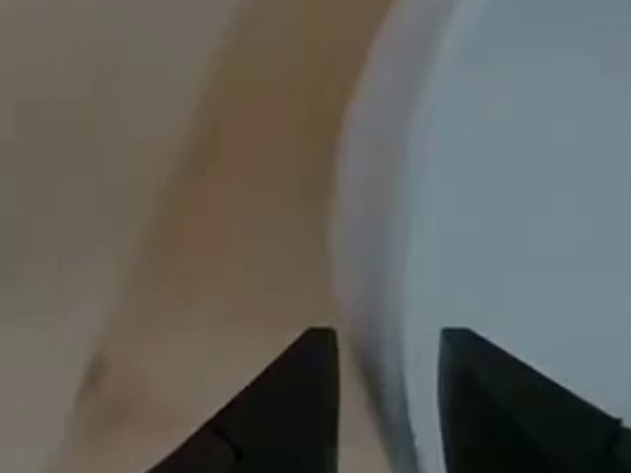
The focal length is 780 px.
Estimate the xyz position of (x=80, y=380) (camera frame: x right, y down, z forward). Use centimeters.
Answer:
(-4.7, 2.9, 15.7)

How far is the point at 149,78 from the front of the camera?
0.481 feet

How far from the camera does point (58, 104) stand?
0.142m

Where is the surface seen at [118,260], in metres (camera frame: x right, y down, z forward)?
(-0.039, 0.005, 0.153)

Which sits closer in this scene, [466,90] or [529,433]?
[529,433]

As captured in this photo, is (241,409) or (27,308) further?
(27,308)

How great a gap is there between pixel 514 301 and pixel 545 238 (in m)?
0.015

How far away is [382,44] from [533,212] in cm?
4.6

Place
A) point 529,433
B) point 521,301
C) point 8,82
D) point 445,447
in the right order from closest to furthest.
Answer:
point 529,433, point 445,447, point 8,82, point 521,301

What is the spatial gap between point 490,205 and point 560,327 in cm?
3.0

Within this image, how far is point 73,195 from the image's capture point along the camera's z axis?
14.7cm

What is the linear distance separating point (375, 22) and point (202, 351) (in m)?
0.078

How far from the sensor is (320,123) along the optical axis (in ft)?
0.533

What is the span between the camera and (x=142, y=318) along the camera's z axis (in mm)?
158

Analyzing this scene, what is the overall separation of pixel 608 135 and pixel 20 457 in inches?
5.37

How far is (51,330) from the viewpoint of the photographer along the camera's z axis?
0.152m

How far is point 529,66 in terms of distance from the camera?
15.0cm

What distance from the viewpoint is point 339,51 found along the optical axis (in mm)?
160

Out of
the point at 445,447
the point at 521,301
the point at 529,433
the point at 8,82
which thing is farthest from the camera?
the point at 521,301

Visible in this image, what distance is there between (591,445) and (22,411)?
11.9 cm

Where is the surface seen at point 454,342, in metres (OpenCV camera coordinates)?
(0.018, 0.013, 0.098)

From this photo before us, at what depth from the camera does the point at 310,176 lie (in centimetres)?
16.5

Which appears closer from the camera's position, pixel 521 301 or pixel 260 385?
pixel 260 385
